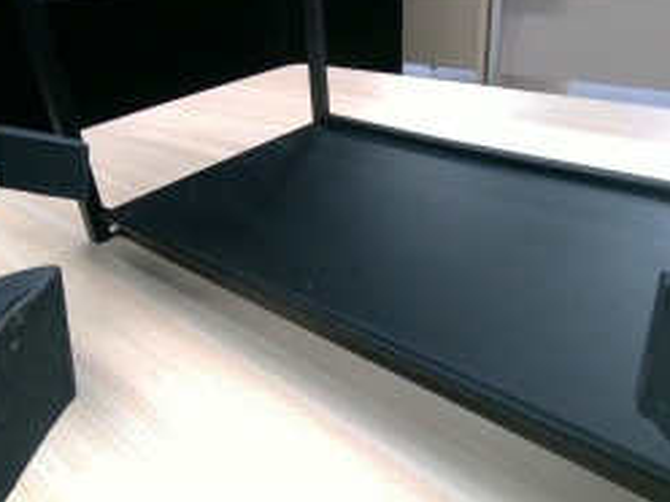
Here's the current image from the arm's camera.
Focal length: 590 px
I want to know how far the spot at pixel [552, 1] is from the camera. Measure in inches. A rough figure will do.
The depth is 65 inches.
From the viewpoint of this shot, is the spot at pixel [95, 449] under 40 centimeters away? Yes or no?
yes
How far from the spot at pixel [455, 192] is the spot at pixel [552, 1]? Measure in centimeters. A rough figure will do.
Somewhere around 157 centimeters.
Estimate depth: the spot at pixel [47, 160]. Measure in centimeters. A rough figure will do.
I'd estimate 20 centimeters.
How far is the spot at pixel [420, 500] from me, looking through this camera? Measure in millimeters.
The depth is 166 millimeters.
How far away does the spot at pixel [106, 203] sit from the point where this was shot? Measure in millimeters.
Maybe 370 millimeters.
